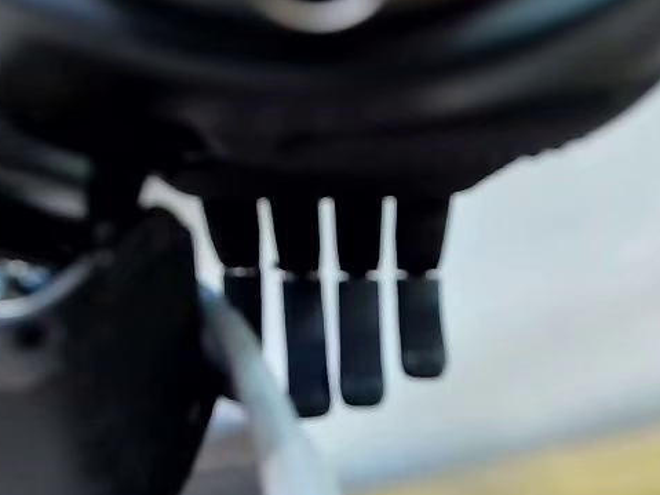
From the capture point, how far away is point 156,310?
6.9cm

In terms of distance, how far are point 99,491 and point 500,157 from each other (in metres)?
0.085

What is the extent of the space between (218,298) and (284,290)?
0.092 feet

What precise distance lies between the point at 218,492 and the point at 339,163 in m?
0.073

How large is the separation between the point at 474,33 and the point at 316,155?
26 millimetres

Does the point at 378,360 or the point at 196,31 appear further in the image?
the point at 378,360

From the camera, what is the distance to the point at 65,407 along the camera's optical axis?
5.8 cm

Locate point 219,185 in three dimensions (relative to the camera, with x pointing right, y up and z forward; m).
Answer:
(-0.020, 0.011, 0.077)

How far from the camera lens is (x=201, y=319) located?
0.083 meters

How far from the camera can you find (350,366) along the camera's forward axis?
0.367ft

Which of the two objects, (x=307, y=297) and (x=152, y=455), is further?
(x=307, y=297)

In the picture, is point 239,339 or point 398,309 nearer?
point 239,339

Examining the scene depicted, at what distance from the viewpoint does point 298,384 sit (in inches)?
4.39

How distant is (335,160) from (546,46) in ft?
0.100

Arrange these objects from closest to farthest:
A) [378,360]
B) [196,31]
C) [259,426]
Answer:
[196,31] → [259,426] → [378,360]

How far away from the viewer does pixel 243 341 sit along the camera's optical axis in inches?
3.25

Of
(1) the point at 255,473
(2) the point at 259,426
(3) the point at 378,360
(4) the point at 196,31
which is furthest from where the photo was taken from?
(3) the point at 378,360

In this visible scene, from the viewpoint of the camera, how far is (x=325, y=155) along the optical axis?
62 millimetres

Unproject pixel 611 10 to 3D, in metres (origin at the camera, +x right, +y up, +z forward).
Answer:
(0.030, 0.025, 0.044)

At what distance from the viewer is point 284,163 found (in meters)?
0.065

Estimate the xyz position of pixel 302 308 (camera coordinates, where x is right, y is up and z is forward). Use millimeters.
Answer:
(-7, -17, 115)

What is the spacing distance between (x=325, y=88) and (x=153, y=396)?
0.057 metres

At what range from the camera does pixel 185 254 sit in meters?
0.073
